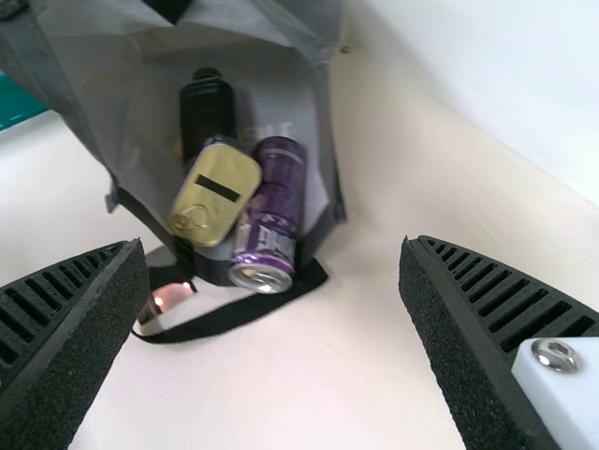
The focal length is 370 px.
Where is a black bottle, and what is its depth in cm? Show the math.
Position in the image: (207, 112)
Edges: (180, 116), (235, 113)
Size in the image = √((235 - 180)² + (116 - 113)²) = 55 px
Physical size ≈ 6.1 cm
Depth = focal length × physical size / size in the image = 370 × 6.1 / 55 = 41.0 cm
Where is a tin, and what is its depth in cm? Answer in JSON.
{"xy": [216, 191], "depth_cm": 33.5}
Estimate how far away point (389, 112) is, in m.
0.47
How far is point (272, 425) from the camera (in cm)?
28.6
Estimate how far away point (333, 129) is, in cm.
45.9
